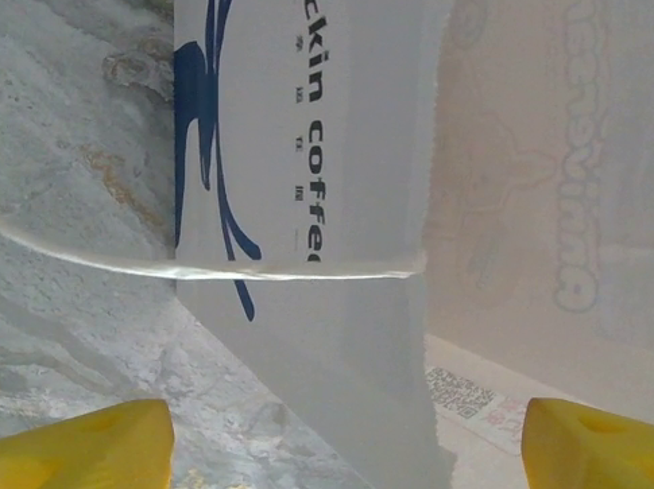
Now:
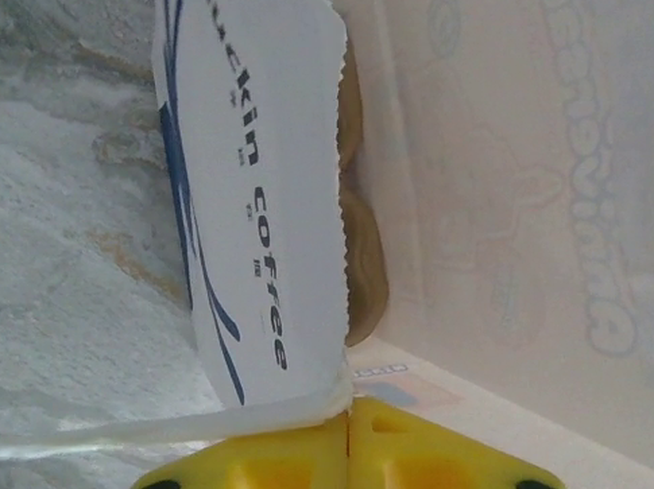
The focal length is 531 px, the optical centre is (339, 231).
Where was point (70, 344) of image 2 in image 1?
[42, 254]
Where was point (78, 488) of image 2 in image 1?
[22, 400]
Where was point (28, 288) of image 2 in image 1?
[10, 190]
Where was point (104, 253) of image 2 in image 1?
[93, 171]
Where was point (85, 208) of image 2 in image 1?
[83, 122]
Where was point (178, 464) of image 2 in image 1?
on the gripper
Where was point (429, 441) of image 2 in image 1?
on the gripper
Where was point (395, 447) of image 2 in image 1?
on the gripper
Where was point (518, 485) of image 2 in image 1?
on the gripper
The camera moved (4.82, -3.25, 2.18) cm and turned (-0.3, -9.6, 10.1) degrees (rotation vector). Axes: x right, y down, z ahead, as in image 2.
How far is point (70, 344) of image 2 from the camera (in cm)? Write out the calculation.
Match in image 1: (42, 254)
Lens distortion: small
Corrected for the turn = (42, 254) rotated by (0.3, 9.6, -10.1) degrees = (157, 290)
Shift in x = 157 - 70 = 87 px
Pixels from centre = 157 - 339 = -182 px
Depth = (focal length × move right - pixels from centre × move ahead) / shift = (531 × 4.82 - (-182) × 2.18) / 87 = (2559.42 - (-396.76)) / 87 = 2956.18 / 87 = 34.0 cm
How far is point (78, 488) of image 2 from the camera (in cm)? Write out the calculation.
Match in image 1: (22, 400)
Lens distortion: small
Corrected for the turn = (22, 400) rotated by (0.3, 9.6, -10.1) degrees = (163, 426)
Shift in x = 163 - 78 = 85 px
Pixels from centre = 163 - 339 = -176 px
Depth = (focal length × move right - pixels from centre × move ahead) / shift = (531 × 4.82 - (-176) × 2.18) / 85 = (2559.42 - (-383.68)) / 85 = 2943.1 / 85 = 34.6 cm
